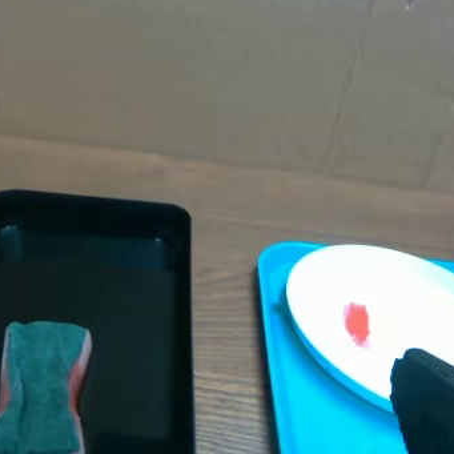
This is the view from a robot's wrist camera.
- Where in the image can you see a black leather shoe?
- I'd need a view that shows the black leather shoe, and this one doesn't.
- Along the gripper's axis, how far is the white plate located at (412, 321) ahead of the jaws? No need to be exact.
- approximately 22 cm
